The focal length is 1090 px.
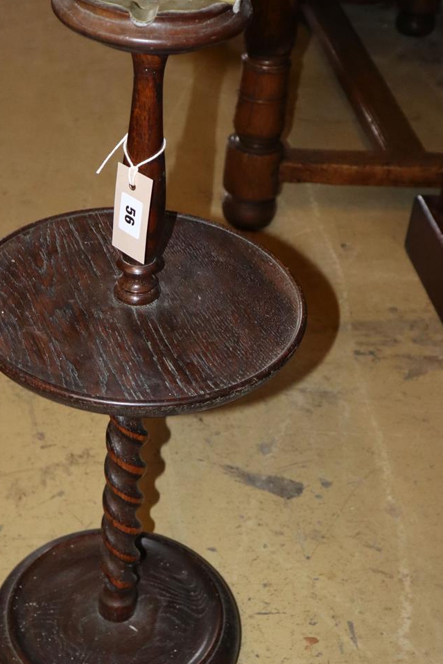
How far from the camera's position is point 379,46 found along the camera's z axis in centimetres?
327

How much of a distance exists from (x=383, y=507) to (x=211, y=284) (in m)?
0.69

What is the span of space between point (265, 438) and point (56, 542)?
45 centimetres

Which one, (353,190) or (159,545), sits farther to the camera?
(353,190)

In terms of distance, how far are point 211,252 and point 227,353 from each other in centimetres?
20

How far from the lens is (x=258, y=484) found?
5.97 feet

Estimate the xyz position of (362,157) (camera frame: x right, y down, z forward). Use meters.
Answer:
(0.31, -0.39, 2.45)

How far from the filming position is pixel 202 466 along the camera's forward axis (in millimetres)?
1847

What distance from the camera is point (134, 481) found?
1.35 metres

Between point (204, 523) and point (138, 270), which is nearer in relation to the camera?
point (138, 270)

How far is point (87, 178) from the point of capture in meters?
2.55

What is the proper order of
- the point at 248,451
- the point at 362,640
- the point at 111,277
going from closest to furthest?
1. the point at 111,277
2. the point at 362,640
3. the point at 248,451

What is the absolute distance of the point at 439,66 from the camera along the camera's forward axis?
317cm

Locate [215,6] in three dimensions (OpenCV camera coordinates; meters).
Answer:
(-0.01, -0.30, 1.01)

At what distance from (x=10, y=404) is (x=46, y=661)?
1.93 ft

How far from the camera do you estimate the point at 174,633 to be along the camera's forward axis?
1504 millimetres

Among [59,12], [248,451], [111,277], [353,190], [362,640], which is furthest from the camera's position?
[353,190]

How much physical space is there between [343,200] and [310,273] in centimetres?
35

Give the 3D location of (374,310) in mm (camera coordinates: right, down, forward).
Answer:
(309, -43, 2229)

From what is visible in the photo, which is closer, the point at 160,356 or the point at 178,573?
the point at 160,356

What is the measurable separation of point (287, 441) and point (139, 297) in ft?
2.52

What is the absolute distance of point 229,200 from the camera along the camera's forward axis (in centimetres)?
240

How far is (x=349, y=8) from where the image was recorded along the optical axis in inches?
138
